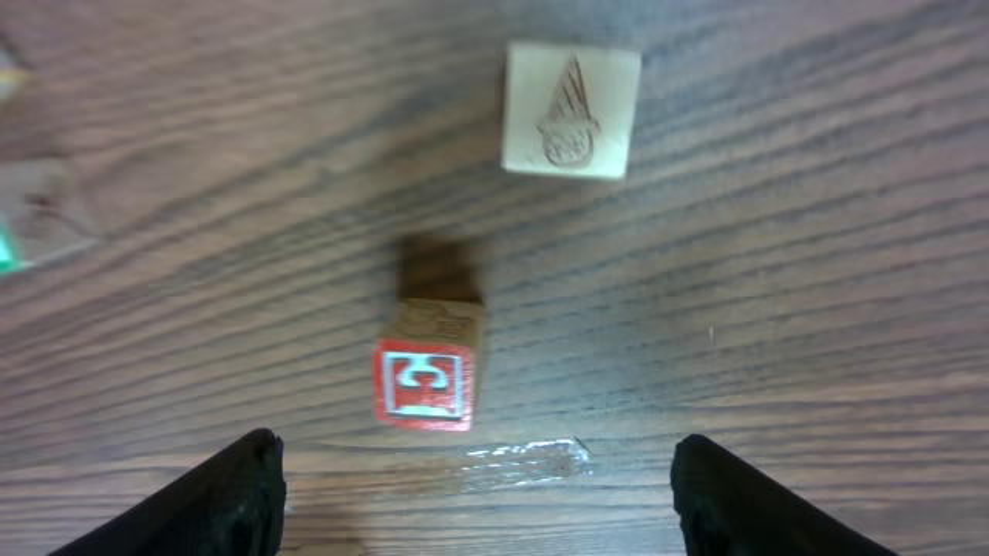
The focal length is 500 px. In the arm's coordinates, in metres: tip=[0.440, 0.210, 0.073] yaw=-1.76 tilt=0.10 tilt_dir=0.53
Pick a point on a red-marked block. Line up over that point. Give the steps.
Red-marked block: at (427, 348)
Going straight down, the gripper lands at: (506, 298)
Gap right in the image ≈ -0.022 m
Gap up in the image ≈ -0.004 m
Image right, in the arm's axes = (cos(yaw), sin(yaw)) = (cos(-1.76), sin(-1.76)) = (-0.188, -0.982)
Image up, in the arm's axes = (-sin(yaw), cos(yaw)) = (0.982, -0.188)
Move = gap right × image right + gap up × image up = -0.022 × (-0.188, -0.982) + (-0.004) × (0.982, -0.188) = (0.000, 0.022) m
Goal = tip + move = (0.440, 0.210) + (0.000, 0.022) = (0.440, 0.232) m
Length of the move = √(0.000² + 0.022²) = 0.022 m
Lined up already (within 0.02 m)? 0.022 ≥ 0.02, so no
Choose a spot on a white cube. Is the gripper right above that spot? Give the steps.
White cube: at (572, 93)
Going straight down, the gripper lands at: (506, 298)
Gap right in the image ≈ 0.016 m
Gap up in the image ≈ 0.065 m
Image right, in the arm's axes = (cos(yaw), sin(yaw)) = (cos(-1.76), sin(-1.76)) = (-0.188, -0.982)
Image up, in the arm's axes = (-sin(yaw), cos(yaw)) = (0.982, -0.188)
Move = gap right × image right + gap up × image up = 0.016 × (-0.188, -0.982) + 0.065 × (0.982, -0.188) = (0.061, -0.028) m
Goal = tip + move = (0.440, 0.210) + (0.061, -0.028) = (0.501, 0.182) m
Length of the move = √(0.061² + (-0.028)²) = 0.067 m
Lined up (within 0.02 m)? 0.067 ≥ 0.02, so no
